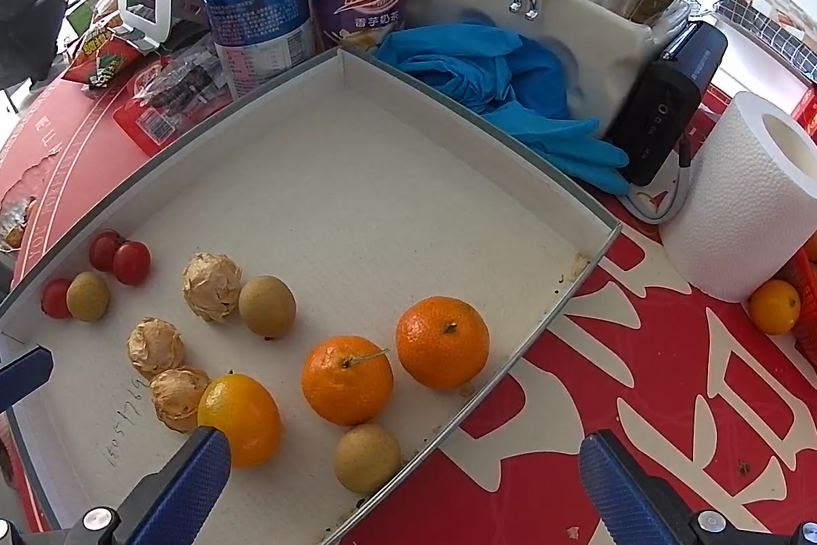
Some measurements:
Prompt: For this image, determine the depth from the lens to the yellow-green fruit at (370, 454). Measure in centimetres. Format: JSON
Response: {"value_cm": 14.5}

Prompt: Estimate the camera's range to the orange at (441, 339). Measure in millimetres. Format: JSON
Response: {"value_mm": 155}

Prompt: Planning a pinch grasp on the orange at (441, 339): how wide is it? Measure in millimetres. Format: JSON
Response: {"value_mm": 36}

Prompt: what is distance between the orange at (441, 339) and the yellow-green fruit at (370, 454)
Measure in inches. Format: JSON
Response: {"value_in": 2.0}

